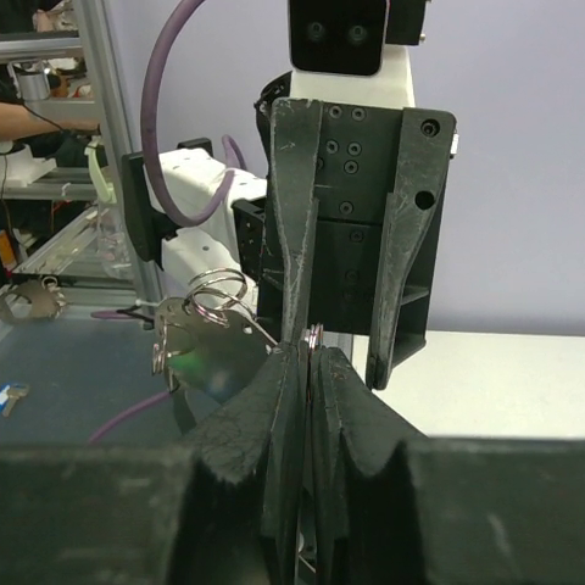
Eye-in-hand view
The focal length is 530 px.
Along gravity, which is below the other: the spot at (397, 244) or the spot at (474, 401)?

The spot at (474, 401)

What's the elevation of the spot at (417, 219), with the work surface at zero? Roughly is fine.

About 376 mm

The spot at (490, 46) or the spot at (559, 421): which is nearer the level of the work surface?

The spot at (559, 421)

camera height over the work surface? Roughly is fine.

About 468 mm

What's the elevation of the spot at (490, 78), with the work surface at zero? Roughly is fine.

About 340 mm

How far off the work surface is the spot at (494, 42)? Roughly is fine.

About 378 mm

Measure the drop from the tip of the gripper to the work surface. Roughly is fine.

About 371 mm

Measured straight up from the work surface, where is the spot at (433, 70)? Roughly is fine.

About 349 mm

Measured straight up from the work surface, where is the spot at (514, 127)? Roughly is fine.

About 286 mm

